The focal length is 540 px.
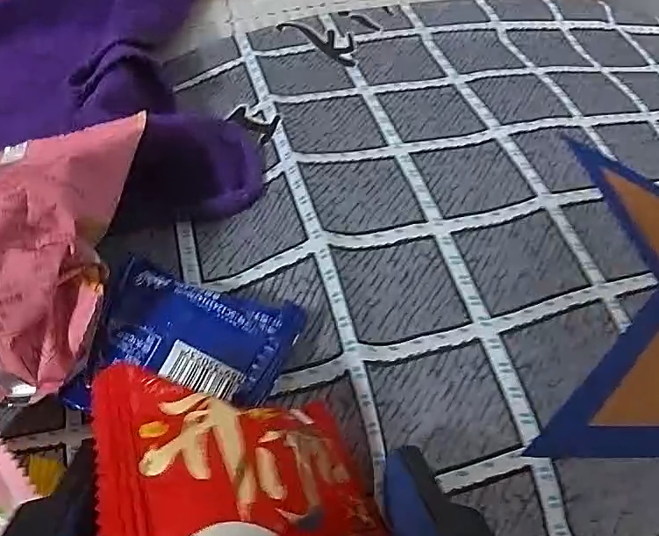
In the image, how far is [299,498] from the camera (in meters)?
0.09

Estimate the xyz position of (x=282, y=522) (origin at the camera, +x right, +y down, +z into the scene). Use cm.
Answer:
(-0.7, 4.4, 8.6)

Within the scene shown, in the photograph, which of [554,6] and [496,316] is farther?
[554,6]

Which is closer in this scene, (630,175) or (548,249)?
(548,249)

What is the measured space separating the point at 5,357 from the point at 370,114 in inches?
6.20

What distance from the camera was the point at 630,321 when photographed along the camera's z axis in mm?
149

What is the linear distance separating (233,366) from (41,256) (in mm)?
58

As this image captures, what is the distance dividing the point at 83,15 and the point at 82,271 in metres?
0.23

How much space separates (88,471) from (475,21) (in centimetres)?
26.2

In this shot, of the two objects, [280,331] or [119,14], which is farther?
[119,14]

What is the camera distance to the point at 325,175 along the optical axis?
18.8cm

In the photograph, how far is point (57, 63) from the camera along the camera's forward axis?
25.5 centimetres

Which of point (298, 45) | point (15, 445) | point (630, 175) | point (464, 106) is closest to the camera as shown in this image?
point (15, 445)

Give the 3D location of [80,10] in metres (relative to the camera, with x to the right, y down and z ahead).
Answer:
(-0.145, -0.162, 0.280)

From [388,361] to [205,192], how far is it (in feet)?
0.28

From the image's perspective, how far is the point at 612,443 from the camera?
0.13 m

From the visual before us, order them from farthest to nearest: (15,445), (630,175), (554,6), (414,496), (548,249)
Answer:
1. (554,6)
2. (630,175)
3. (548,249)
4. (15,445)
5. (414,496)

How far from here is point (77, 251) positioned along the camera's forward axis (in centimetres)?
13.2

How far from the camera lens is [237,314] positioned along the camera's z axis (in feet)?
0.47

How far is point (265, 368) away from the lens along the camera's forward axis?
0.14 m

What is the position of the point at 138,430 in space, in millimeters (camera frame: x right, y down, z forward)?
(-35, 30, 92)

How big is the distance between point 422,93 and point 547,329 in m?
0.12

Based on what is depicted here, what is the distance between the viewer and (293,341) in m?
0.15
